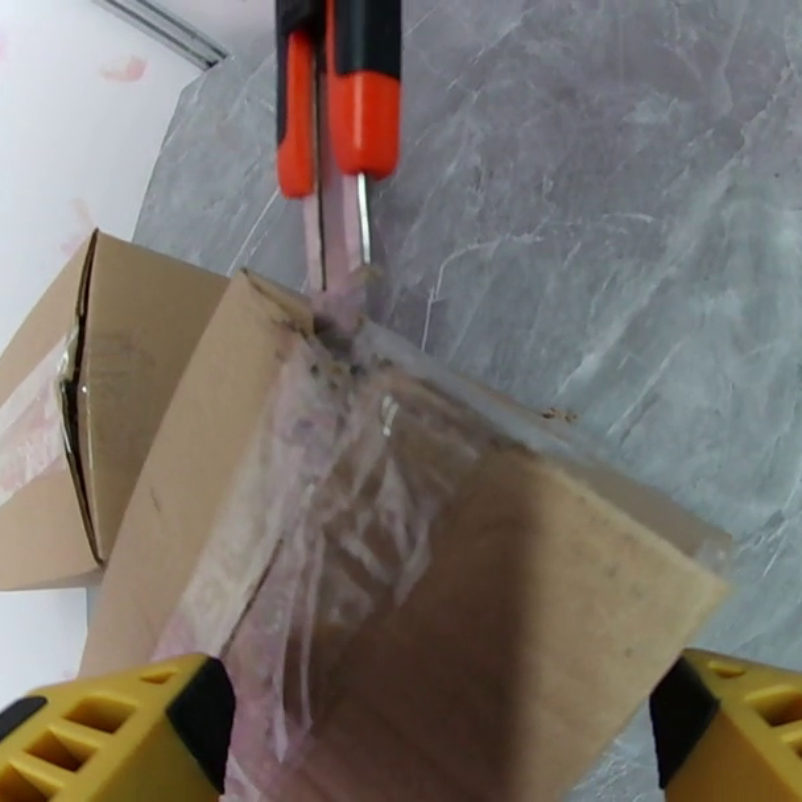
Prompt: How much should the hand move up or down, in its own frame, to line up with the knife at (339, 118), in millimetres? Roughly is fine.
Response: up 91 millimetres

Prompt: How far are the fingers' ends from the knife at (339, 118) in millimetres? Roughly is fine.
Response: 104 millimetres

